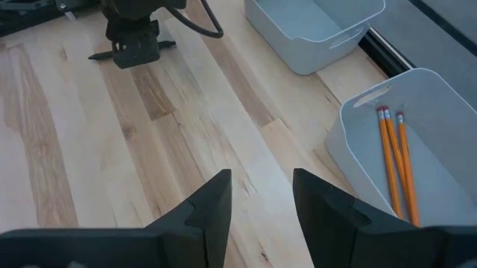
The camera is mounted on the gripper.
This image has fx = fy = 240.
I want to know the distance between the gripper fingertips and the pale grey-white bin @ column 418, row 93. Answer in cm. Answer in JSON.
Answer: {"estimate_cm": 30.3}
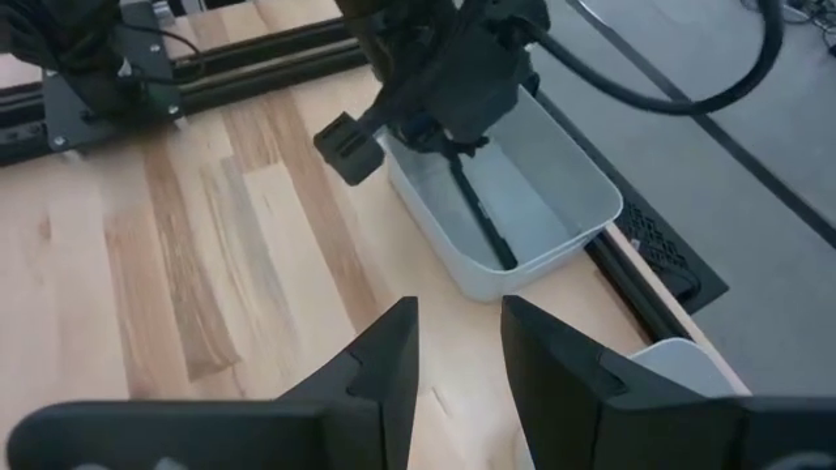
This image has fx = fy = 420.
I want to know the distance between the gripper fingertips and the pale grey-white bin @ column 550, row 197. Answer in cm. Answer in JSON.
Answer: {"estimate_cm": 32.9}
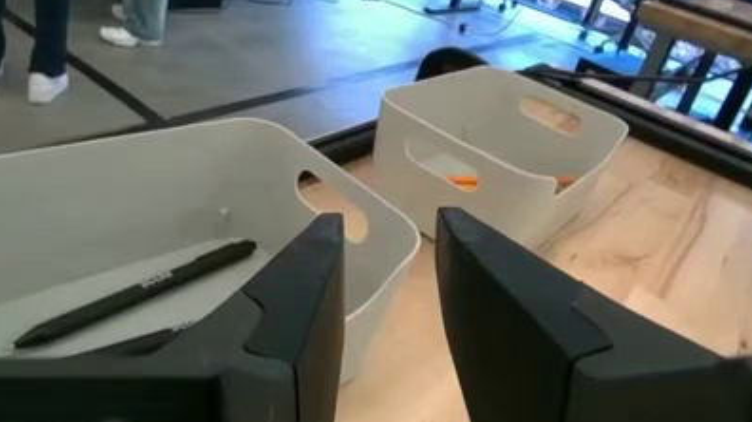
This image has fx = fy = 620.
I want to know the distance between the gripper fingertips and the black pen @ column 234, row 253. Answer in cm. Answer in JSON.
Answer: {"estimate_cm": 26.3}
